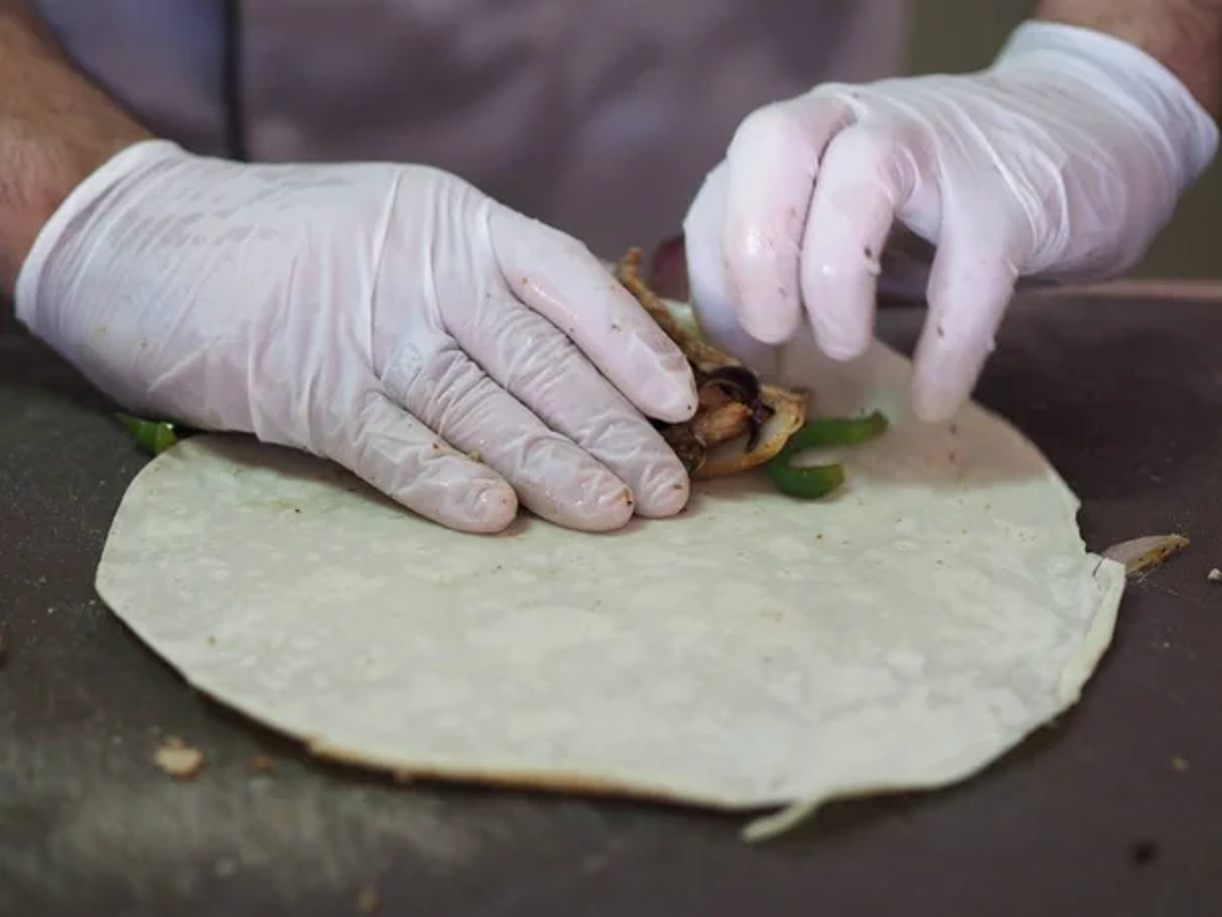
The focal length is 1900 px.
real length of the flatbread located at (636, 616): 11.0 inches
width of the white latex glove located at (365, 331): 3.7 inches
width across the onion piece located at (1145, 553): 0.4 inches
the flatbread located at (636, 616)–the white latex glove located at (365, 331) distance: 5.5 inches
